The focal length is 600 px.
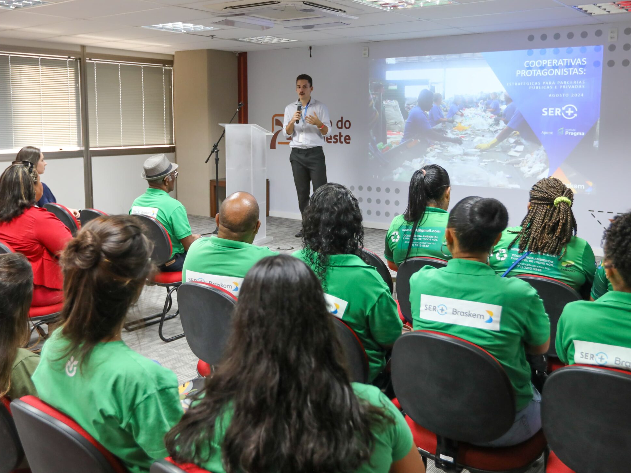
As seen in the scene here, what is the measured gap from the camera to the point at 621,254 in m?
1.73

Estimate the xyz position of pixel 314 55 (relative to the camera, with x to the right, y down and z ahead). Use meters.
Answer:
(-0.01, -2.52, 8.38)

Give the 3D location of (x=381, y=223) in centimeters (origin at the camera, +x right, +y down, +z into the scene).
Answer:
(90, -18, 833)

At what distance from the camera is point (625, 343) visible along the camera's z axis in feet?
5.31

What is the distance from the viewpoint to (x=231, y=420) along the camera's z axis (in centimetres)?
102

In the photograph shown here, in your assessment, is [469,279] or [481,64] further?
[481,64]

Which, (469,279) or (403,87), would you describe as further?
(403,87)

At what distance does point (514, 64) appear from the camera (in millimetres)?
6947

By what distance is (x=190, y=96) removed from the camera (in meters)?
8.92

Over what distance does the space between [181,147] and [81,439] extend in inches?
330

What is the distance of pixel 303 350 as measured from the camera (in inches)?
39.9

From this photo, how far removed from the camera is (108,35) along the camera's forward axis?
713cm

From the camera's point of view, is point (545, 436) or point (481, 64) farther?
point (481, 64)

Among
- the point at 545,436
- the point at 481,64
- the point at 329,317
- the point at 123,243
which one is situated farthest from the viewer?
the point at 481,64

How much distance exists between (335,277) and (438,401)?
55 cm

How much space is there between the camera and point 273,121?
8922 millimetres

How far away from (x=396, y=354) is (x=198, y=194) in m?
7.68

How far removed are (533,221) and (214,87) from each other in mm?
6874

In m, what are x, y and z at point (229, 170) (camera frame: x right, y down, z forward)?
(-0.96, -0.73, 6.71)

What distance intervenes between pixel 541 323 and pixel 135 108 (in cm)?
821

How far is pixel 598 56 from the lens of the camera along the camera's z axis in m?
6.40

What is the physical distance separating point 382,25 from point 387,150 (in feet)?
6.50

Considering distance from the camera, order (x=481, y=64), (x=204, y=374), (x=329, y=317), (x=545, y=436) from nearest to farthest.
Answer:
(x=329, y=317), (x=545, y=436), (x=204, y=374), (x=481, y=64)
